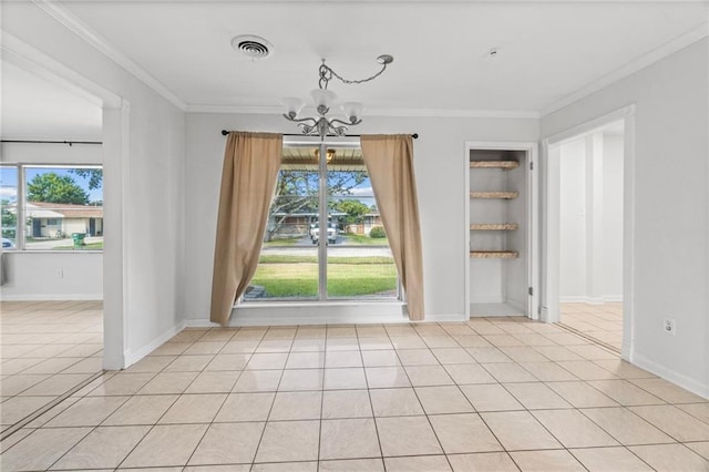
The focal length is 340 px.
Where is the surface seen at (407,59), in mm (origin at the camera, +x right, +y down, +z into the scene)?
(436, -1464, 2838)

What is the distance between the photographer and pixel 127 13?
7.36 feet

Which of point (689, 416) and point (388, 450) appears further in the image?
point (689, 416)

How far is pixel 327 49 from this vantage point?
2.67 m

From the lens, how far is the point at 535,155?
4.24m

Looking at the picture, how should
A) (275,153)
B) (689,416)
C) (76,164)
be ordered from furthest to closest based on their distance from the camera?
(76,164) → (275,153) → (689,416)

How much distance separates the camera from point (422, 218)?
4.12 meters

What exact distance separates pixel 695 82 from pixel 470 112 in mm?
2001

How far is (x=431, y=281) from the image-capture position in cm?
416

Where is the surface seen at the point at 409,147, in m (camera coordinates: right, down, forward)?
(0.64, -1.03, 4.02)

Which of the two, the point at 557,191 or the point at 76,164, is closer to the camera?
the point at 557,191

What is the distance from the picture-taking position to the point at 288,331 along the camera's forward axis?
12.6 ft

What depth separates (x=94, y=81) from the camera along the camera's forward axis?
8.32 feet

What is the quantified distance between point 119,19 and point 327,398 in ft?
9.58

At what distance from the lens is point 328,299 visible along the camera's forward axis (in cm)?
420

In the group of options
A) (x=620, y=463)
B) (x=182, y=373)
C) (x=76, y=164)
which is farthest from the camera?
(x=76, y=164)

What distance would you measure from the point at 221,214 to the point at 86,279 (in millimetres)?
3197

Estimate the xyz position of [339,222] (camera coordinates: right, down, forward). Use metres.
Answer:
(-0.18, -0.17, 4.21)

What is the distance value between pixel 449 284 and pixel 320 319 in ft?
5.30

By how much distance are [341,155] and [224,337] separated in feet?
8.08

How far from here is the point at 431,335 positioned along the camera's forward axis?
3697mm

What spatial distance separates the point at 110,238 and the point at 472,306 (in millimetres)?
4250
